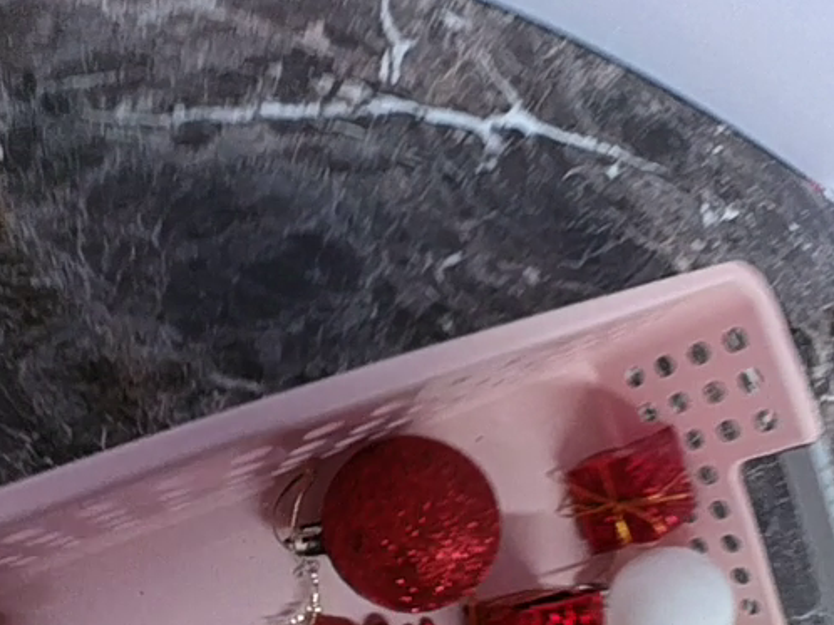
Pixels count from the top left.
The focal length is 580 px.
Compared with the red glitter bauble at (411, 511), which side edge of the frame is the white ball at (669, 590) farther from, left or right?
Left.
Looking from the camera, where would a wedge on the red glitter bauble stop it from drifting sideways into the white ball, right or left?
Right.
